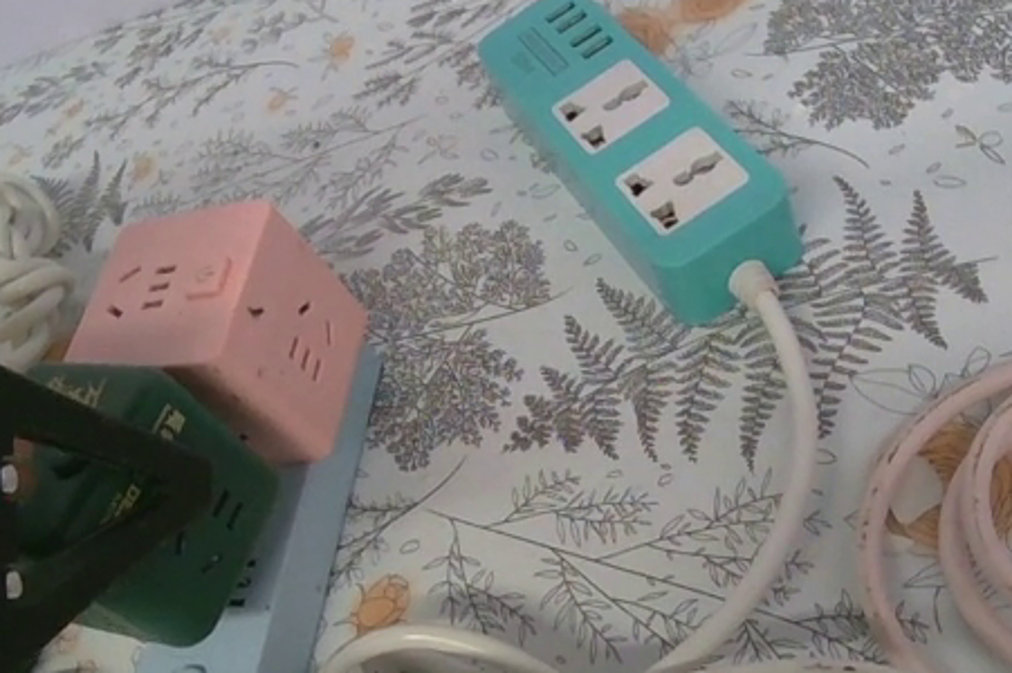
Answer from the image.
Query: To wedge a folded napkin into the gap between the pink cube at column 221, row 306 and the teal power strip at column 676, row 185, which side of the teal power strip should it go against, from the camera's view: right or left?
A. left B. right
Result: A
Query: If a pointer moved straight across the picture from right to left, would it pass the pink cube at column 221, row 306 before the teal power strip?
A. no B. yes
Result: A
